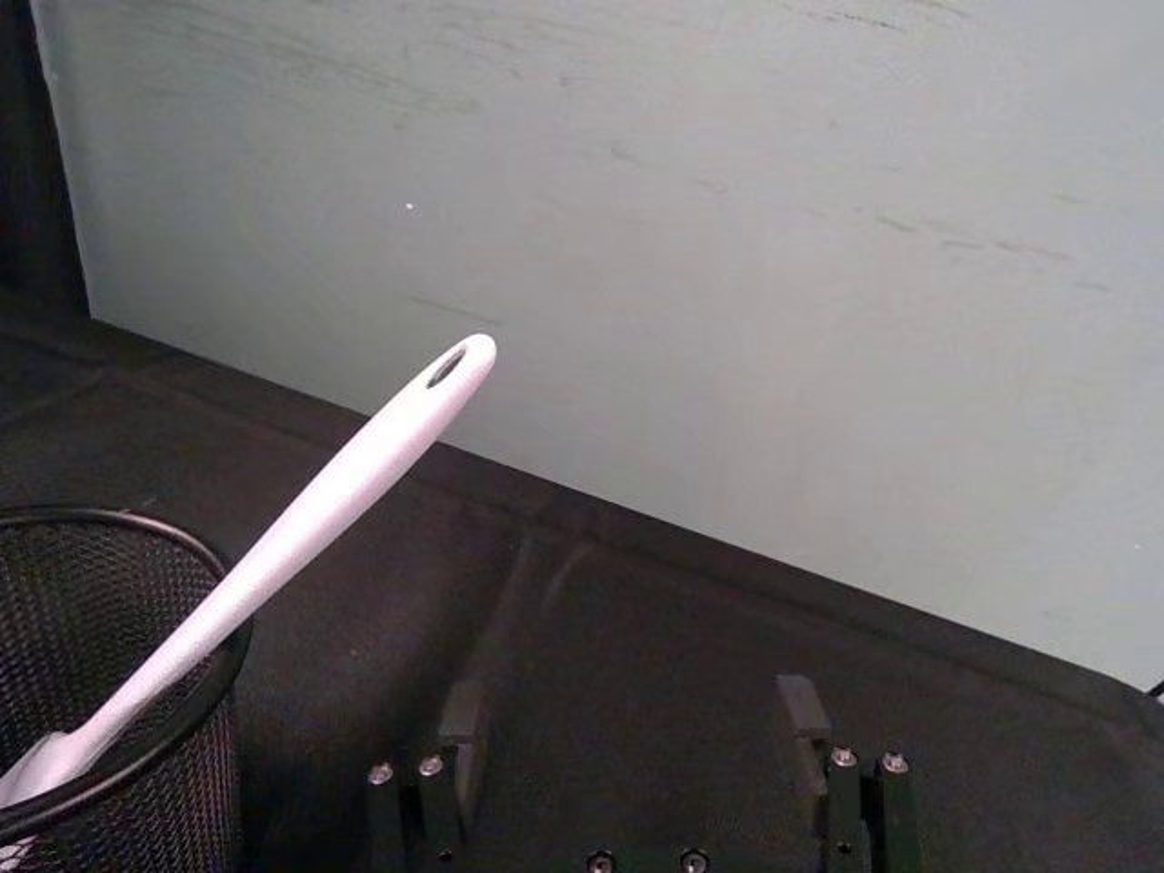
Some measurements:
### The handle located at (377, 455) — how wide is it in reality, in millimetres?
11mm

